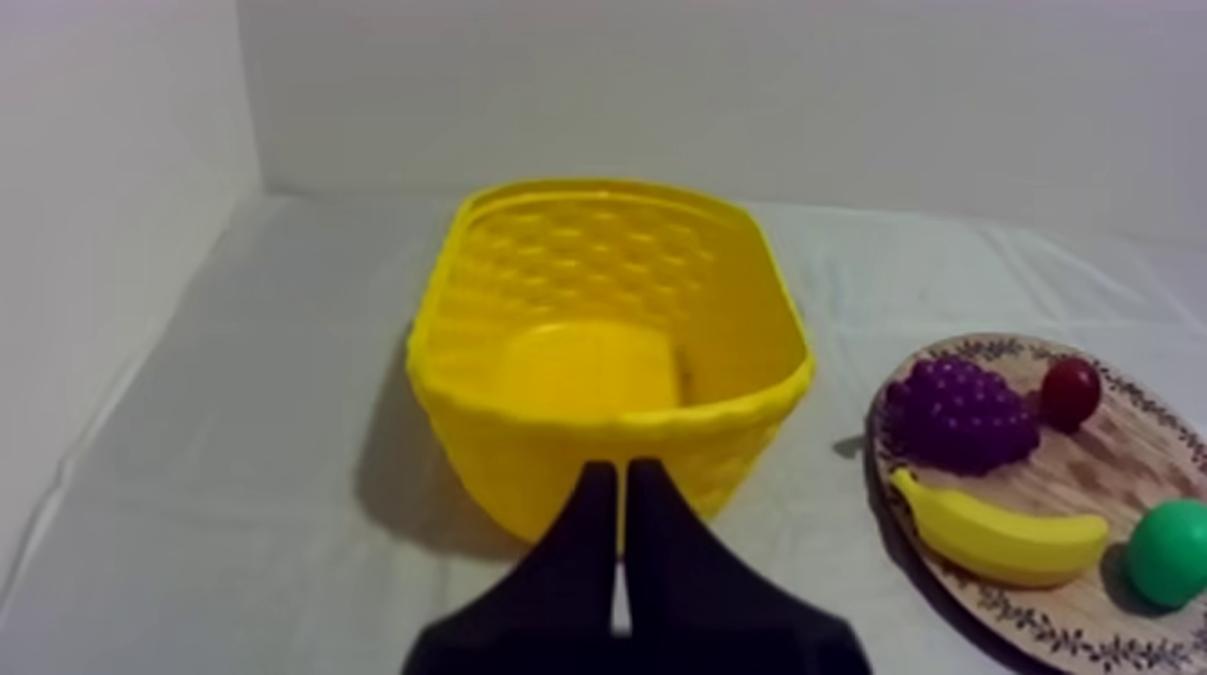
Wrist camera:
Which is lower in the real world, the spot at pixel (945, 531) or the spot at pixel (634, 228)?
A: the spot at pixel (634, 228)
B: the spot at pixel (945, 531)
B: the spot at pixel (945, 531)
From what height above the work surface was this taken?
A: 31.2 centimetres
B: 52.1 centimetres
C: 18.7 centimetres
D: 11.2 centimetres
A: 31.2 centimetres
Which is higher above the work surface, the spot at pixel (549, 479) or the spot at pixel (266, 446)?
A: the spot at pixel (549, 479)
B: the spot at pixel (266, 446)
A: the spot at pixel (549, 479)
